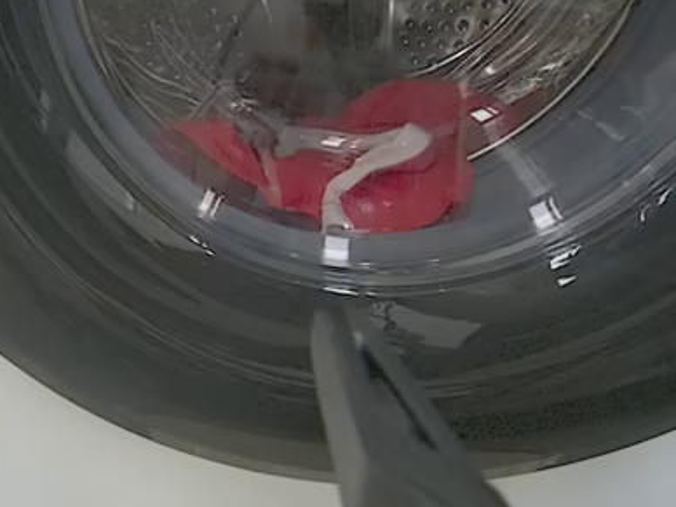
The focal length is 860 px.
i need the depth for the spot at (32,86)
Roughly 32.7 cm

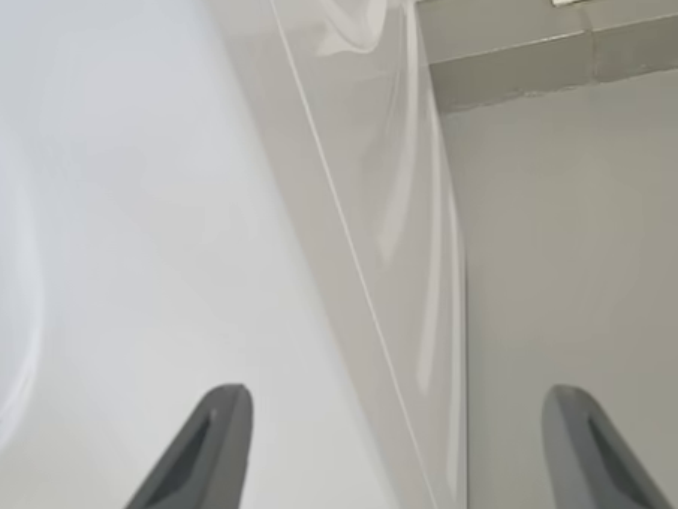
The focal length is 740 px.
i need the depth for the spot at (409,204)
Roughly 40.5 cm

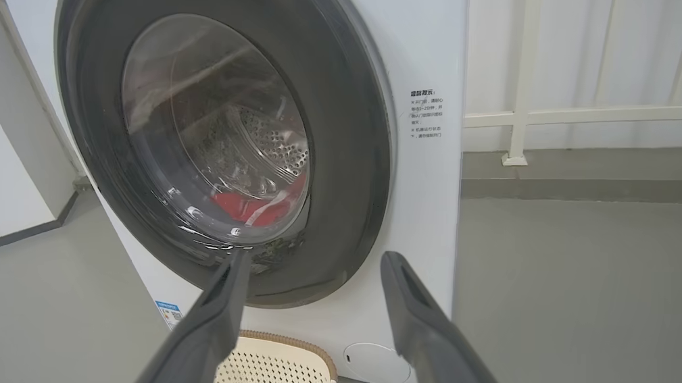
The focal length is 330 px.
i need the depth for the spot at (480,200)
Roughly 104.7 cm

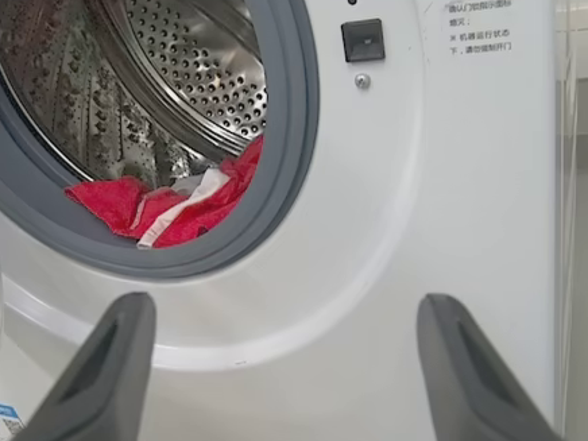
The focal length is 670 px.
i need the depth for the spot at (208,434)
Roughly 54.3 cm

